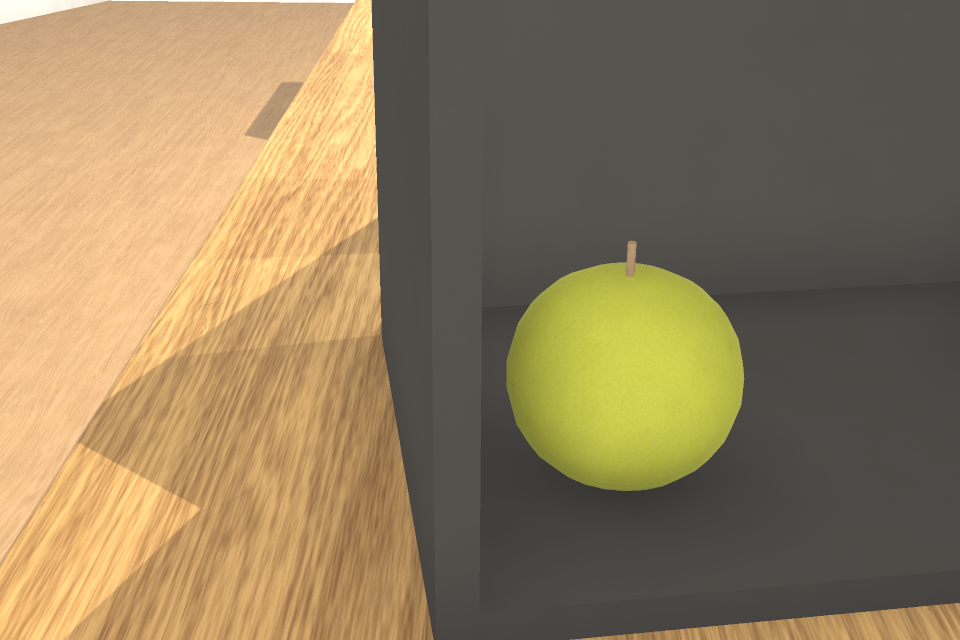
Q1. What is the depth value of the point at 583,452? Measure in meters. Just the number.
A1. 0.331

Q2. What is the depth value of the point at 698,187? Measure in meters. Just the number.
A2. 0.472

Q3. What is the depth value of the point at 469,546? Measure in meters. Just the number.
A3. 0.294

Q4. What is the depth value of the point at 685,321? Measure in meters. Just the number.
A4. 0.328

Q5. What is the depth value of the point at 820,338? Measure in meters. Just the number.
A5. 0.455

